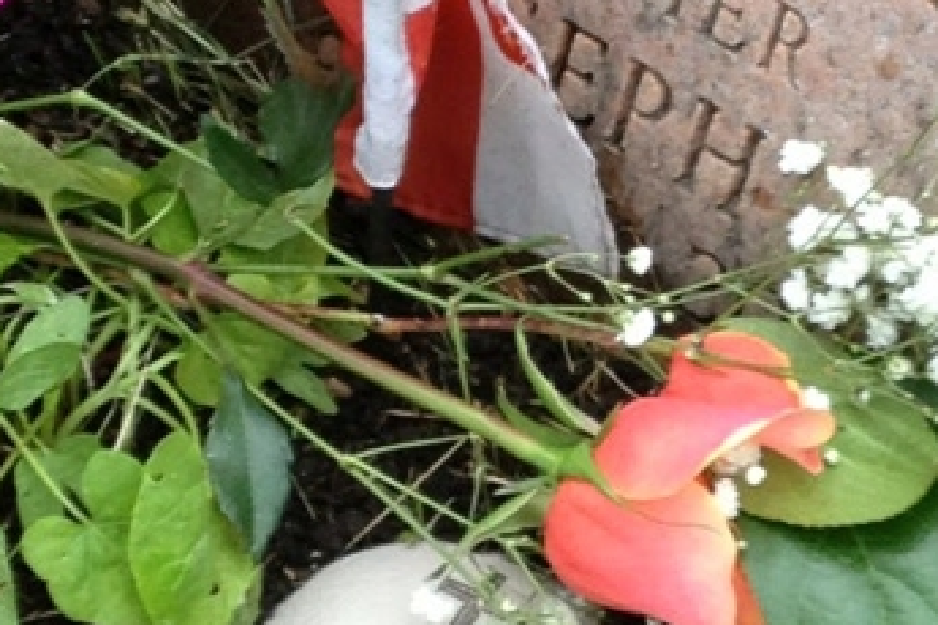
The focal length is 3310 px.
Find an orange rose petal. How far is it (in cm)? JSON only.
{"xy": [651, 561], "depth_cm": 74.1}
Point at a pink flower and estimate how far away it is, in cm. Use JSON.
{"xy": [681, 490], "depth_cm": 74.0}
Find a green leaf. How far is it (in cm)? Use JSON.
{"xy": [879, 618], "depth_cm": 76.4}
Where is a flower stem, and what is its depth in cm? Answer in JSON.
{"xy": [237, 305], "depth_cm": 78.0}
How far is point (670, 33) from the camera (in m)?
0.835
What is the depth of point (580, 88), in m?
0.856
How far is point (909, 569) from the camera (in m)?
0.767
